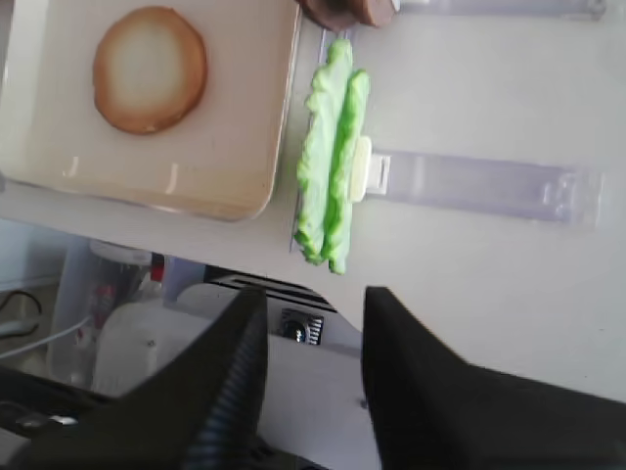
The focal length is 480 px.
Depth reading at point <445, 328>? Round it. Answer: 0.31 metres
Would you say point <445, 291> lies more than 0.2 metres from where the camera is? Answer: Yep
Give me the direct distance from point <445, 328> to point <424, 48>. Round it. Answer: 0.18 metres
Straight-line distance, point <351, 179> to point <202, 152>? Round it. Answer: 0.15 metres
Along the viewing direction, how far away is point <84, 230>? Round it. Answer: 0.39 metres
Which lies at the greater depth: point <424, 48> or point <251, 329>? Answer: Point <424, 48>
